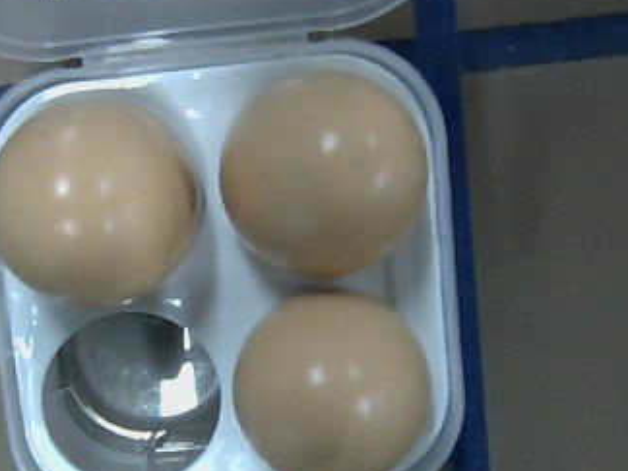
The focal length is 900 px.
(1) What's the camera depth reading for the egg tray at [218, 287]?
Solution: 194 mm
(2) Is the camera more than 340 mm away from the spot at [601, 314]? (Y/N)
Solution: N
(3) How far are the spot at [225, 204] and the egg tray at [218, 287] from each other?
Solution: 22 mm
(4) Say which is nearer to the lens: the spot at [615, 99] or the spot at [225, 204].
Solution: The spot at [225, 204]
